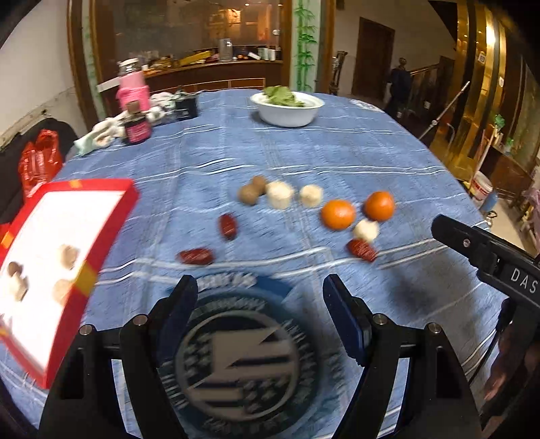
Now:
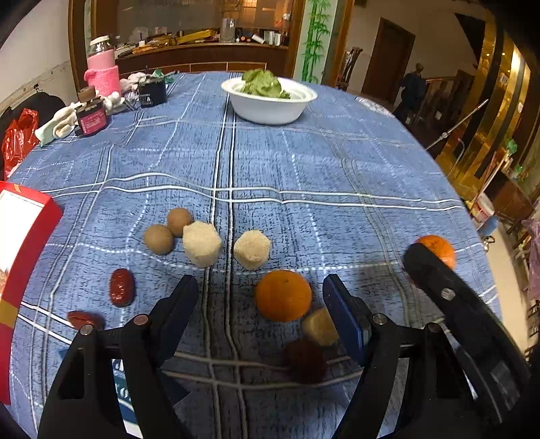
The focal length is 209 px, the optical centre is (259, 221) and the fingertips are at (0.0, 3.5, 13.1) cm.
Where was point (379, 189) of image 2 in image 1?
[379, 163]
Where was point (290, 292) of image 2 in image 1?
[343, 208]
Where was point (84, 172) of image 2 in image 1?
[150, 167]
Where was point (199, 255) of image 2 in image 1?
[282, 198]
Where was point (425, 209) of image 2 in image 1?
[415, 173]
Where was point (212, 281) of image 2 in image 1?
[291, 215]
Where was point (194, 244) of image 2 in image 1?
[277, 193]
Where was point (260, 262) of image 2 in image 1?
[317, 202]
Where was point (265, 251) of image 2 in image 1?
[319, 194]
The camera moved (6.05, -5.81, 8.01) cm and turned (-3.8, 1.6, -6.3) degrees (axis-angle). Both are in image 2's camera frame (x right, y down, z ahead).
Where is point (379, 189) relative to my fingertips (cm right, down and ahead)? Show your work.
In image 1: (379, 163)
Lens distortion: too large to triangulate
Estimated depth ≈ 22.4 cm
Right of the camera ≈ 14.7 cm
Down from the camera ≈ -3.9 cm
Offset = (right, down, depth) − fingertips = (14.7, -3.9, 22.4) − (0.0, 3.5, 13.1) = (14.7, -7.4, 9.3) cm
If I closed now, would that point be between the fingertips? no
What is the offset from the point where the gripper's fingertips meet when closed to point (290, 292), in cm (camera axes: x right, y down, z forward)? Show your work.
In image 1: (343, 208)
Lens distortion: small
Corrected for the turn = (343, 208) rotated by (3.8, -1.6, 6.3) degrees = (338, 203)
Parallax in y = 203 − 292 = -89 px
Pixels from centre = 203 − 221 = -18 px
Depth = (focal length × move down − pixels from centre × move ahead) / parallax = (209 × (-5.81) − (-18) × 8.01) / (-89) = (-1214.29 − (-144.18)) / (-89) = -1070.11 / (-89) = 12.0 cm
Right of the camera ≈ 1.8 cm
Down from the camera ≈ 4.3 cm
Offset = (right, down, depth) − fingertips = (1.8, 4.3, 12.0) − (0.0, 3.5, 13.1) = (1.8, 0.8, -1.1) cm
If I closed now, would that point be between the fingertips? yes
